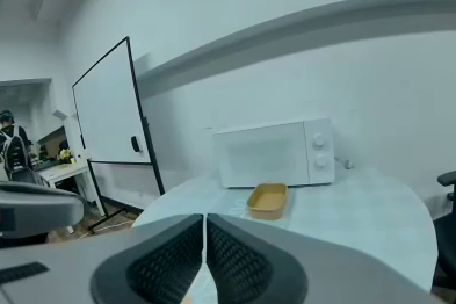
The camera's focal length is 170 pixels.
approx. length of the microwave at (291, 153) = 446 mm
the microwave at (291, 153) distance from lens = 604 mm
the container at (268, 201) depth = 585 mm
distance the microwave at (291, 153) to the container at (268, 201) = 192 mm
